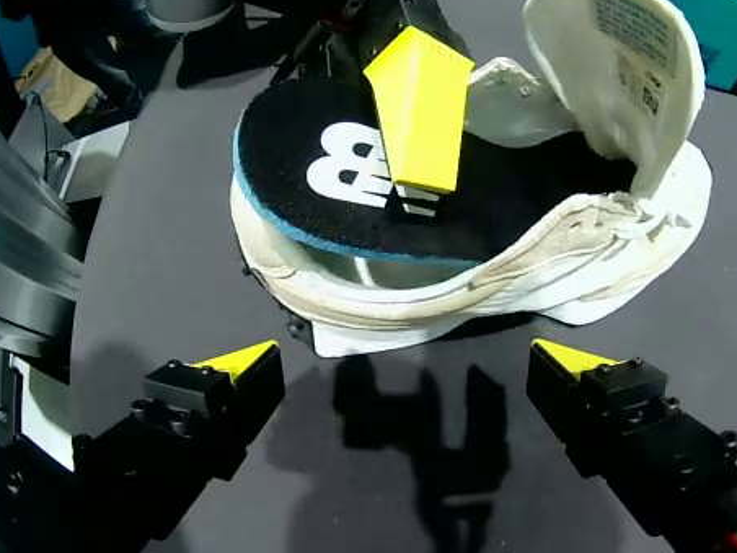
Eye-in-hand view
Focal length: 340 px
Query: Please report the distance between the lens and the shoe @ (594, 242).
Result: about 10.7 cm
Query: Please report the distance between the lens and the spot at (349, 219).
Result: about 8.5 cm
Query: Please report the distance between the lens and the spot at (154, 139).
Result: about 28.8 cm
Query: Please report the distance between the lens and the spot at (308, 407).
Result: about 19.5 cm
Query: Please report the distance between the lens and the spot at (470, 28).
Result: about 27.3 cm
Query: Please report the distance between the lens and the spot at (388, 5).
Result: about 8.1 cm
